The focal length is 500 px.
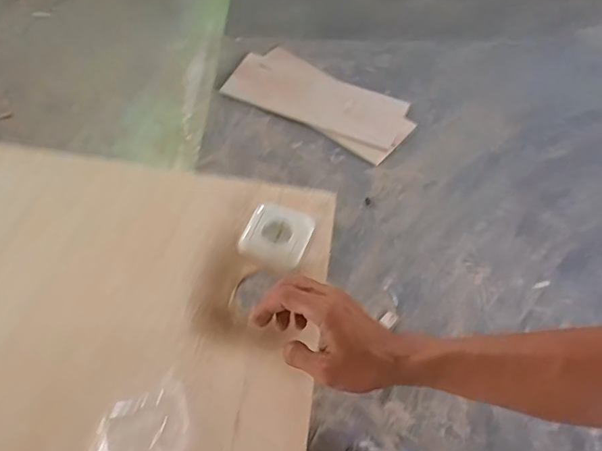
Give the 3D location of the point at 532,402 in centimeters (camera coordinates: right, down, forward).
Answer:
(19.3, 14.8, 42.8)

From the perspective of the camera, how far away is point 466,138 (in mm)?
1846

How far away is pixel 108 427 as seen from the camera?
476 mm

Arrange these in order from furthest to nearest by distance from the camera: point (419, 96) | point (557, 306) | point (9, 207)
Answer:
point (419, 96) > point (557, 306) > point (9, 207)

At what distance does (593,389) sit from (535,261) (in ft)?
4.225

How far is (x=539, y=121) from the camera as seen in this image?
1877mm

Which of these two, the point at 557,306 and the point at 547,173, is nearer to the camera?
the point at 557,306

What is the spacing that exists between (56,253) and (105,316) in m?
0.108

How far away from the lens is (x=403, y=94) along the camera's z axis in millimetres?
1913

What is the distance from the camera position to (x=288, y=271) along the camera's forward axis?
63.4 cm

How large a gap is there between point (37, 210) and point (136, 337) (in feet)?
0.716

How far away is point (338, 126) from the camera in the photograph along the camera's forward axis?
73.07 inches

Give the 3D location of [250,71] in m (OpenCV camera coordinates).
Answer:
(-0.196, -0.591, 1.940)

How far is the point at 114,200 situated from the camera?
696 millimetres

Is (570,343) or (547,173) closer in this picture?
(570,343)

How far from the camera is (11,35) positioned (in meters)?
2.025

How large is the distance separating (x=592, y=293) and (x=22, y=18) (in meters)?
2.324

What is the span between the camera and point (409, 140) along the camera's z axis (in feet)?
5.964

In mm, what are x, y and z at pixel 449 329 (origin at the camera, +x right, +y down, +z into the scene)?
(424, 297, 1453)

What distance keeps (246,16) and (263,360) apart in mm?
1850

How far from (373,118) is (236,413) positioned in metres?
1.518

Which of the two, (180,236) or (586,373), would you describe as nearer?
(586,373)

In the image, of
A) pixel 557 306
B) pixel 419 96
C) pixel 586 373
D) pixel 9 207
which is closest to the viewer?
pixel 586 373
